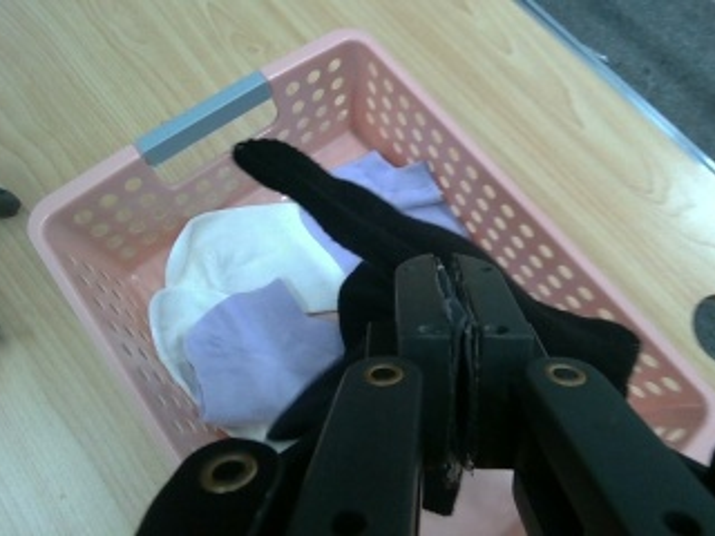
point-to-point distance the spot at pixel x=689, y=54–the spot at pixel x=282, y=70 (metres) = 1.255
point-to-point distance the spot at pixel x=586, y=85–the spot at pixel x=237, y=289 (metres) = 0.303
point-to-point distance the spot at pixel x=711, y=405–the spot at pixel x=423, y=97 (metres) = 0.215
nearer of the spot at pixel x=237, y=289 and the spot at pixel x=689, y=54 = spot at pixel x=237, y=289
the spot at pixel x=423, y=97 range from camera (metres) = 0.274
